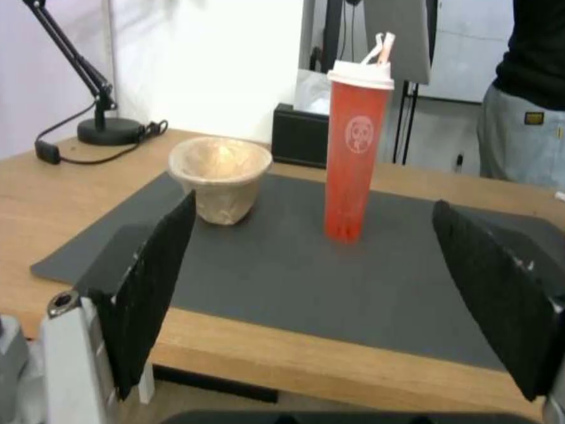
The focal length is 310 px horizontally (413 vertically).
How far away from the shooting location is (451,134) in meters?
2.865

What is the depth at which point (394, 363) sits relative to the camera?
279 millimetres

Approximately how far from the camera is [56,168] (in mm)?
572

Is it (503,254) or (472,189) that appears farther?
(472,189)

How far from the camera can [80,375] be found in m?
0.062

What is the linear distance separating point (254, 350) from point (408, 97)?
2.711m

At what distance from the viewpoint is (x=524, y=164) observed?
0.992 m

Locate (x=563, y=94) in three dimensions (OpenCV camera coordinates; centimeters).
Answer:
(86.8, -27.3, 91.5)

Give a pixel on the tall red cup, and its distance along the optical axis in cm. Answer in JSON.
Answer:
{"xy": [355, 153], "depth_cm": 40.5}

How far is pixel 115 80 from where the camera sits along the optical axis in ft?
2.982

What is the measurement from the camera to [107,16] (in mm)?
837

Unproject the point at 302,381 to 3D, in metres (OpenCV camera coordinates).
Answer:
(0.018, 0.112, 0.271)

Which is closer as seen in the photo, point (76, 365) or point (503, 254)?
point (76, 365)

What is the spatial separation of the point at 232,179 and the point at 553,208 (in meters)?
0.739

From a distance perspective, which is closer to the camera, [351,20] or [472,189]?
[472,189]

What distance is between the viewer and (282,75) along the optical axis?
33.48 inches

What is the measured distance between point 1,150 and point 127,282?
1.230 m

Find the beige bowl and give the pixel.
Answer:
(220, 174)

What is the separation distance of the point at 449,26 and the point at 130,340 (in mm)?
3004
